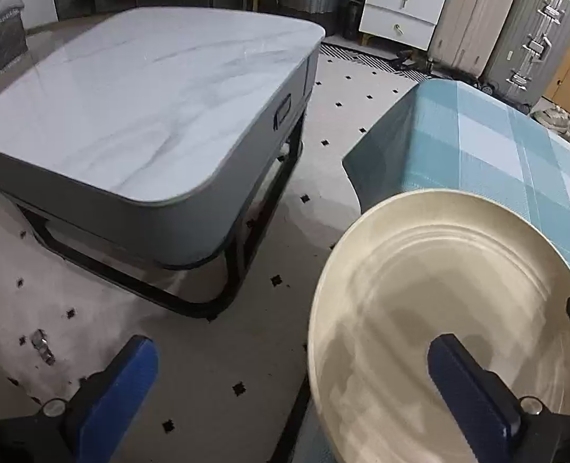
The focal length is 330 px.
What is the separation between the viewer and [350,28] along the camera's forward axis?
1.343 meters

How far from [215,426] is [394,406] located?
0.453 metres

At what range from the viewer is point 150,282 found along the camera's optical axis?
0.603 meters

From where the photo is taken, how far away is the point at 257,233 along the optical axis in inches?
26.98

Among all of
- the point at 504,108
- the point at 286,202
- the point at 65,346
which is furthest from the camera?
the point at 286,202

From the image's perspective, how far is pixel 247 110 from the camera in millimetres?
391

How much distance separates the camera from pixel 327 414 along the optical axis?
0.109m

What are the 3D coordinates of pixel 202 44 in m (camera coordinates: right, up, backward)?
(-0.152, 0.341, -0.512)

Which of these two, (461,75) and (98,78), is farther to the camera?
(461,75)

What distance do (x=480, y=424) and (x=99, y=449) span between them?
0.334 ft

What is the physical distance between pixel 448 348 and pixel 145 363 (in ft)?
0.329

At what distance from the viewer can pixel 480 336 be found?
0.152 meters

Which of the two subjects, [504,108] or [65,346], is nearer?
[504,108]

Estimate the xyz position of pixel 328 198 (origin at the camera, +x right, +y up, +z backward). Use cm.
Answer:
(10.4, 7.8, -77.2)

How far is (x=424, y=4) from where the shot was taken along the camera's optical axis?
42.17 inches

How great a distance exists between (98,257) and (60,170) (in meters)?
0.352

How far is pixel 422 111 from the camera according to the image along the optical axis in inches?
11.07
